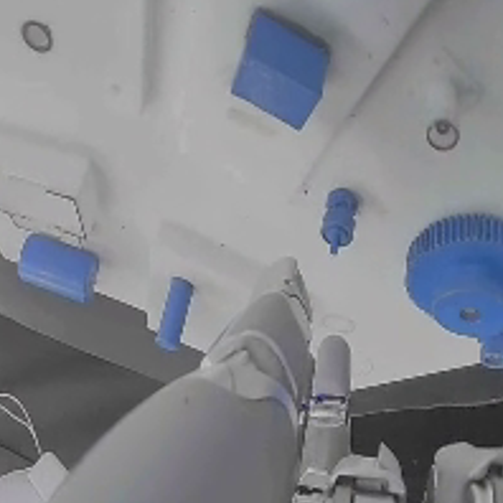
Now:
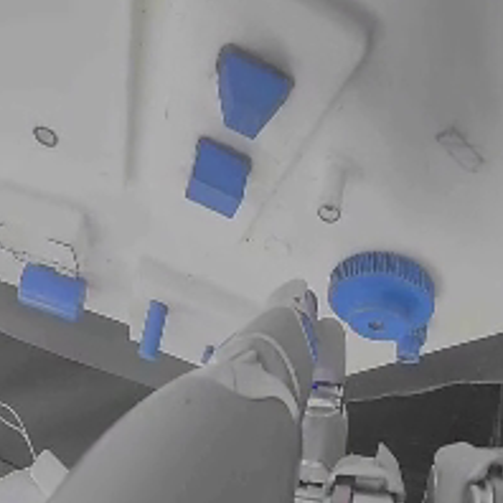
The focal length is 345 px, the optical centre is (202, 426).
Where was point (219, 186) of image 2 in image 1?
[287, 74]
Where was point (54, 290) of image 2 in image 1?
[59, 265]
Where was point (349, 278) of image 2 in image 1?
[441, 247]
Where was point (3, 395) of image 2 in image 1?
[17, 387]
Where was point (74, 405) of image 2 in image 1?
[92, 400]
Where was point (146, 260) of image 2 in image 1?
[169, 222]
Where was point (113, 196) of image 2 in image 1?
[128, 130]
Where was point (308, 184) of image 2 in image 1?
[401, 105]
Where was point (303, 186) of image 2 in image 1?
[394, 109]
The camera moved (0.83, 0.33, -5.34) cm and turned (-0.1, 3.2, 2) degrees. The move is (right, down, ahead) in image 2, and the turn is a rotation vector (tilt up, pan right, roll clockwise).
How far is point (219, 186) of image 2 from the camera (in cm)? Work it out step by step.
Same point in image 1: (287, 74)
Lens distortion: too large to triangulate
Estimated depth ≈ 12.2 cm
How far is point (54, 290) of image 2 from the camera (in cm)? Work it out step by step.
Same point in image 1: (59, 265)
Lens distortion: too large to triangulate
Estimated depth ≈ 28.3 cm
